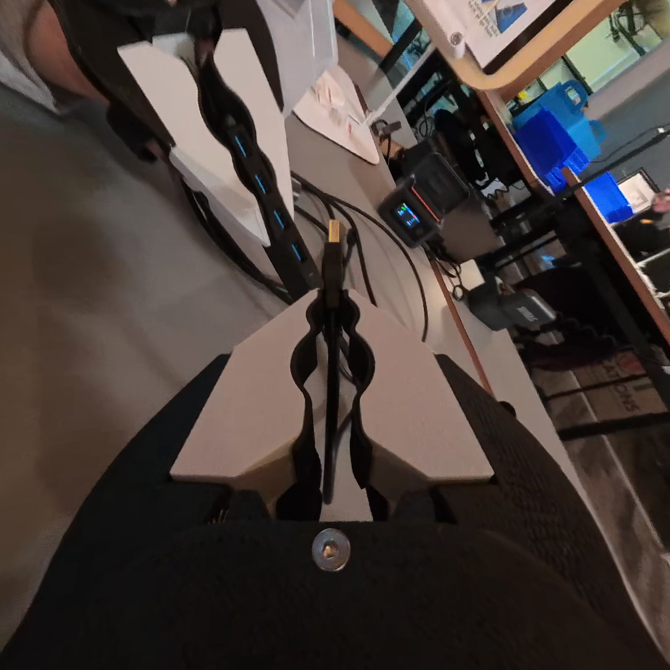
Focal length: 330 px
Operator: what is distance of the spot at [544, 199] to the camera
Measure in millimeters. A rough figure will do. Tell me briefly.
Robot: From the lens, the spot at [544, 199] is about 1546 mm away.
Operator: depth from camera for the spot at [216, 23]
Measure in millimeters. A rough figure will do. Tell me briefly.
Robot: Looking through the camera, the spot at [216, 23] is about 156 mm away.
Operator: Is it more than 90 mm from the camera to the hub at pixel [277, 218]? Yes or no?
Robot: Yes
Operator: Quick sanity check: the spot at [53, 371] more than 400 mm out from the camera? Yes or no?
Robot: No
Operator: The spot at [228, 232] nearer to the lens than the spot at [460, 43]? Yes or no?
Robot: Yes
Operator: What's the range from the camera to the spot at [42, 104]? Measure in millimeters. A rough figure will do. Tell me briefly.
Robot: From where the picture was taken, the spot at [42, 104] is about 197 mm away.
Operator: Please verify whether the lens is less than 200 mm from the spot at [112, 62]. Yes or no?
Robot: Yes
